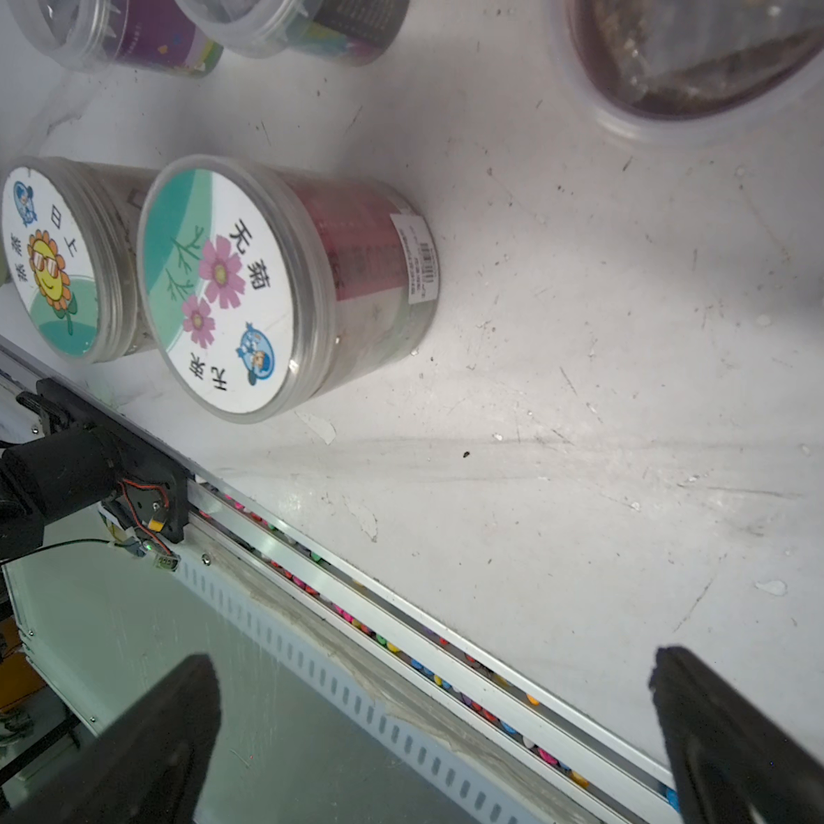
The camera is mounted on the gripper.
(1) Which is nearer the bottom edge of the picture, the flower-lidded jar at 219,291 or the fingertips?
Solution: The fingertips are closer to the bottom edge than the flower-lidded jar at 219,291.
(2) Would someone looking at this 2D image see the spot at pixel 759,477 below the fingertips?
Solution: No.
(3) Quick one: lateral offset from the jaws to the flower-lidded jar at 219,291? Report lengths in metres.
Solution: Approximately 0.072 metres to the left.
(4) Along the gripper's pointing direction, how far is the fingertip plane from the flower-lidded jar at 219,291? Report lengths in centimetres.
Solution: About 9.3 centimetres along the axis.
